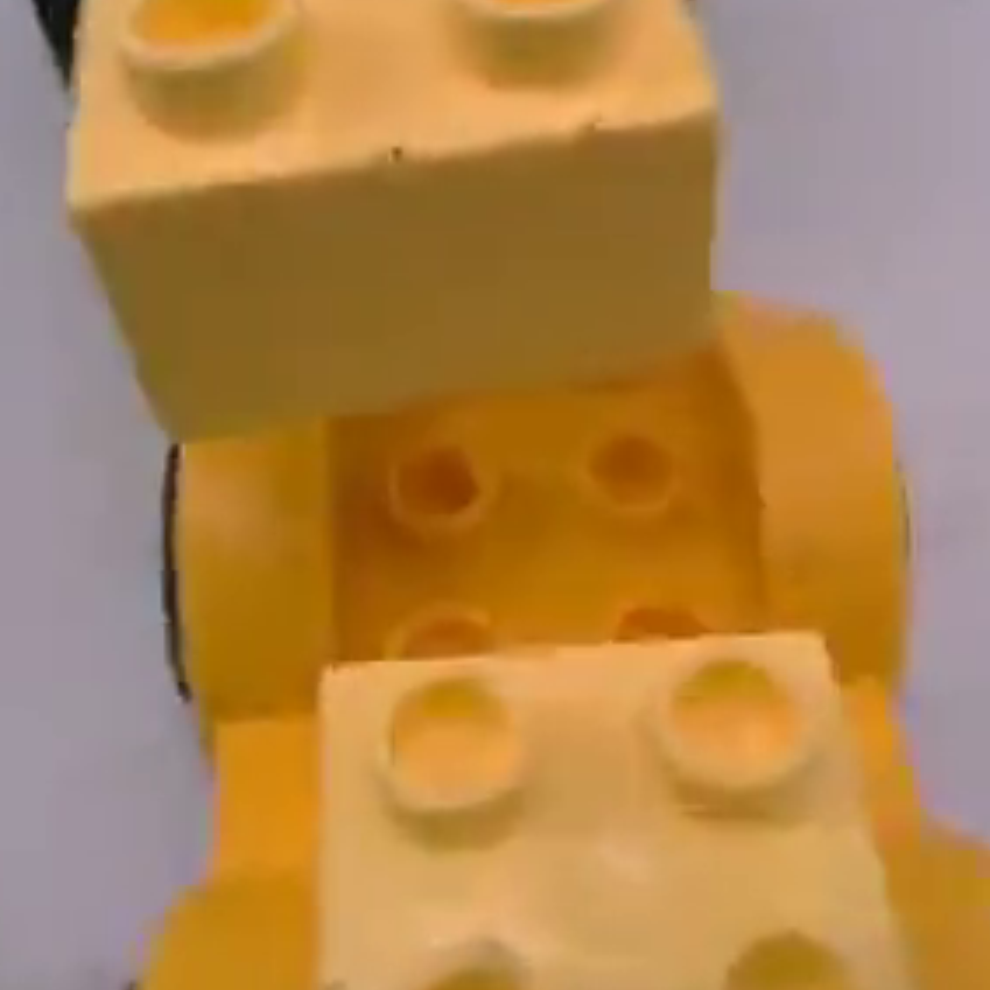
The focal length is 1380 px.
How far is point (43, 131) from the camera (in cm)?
18.4
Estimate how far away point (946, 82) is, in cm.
19.1
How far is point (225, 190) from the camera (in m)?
0.066
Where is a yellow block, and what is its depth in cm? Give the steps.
Location: (397, 145)
Edges: (72, 138), (698, 39)
Size in pixels = sqrt((698 - 72)**2 + (138 - 39)**2) = 634 px
True size ~ 3.1 cm
Depth = focal length * true size / size in pixels = 1380 * 3.1 / 634 = 6.7 cm
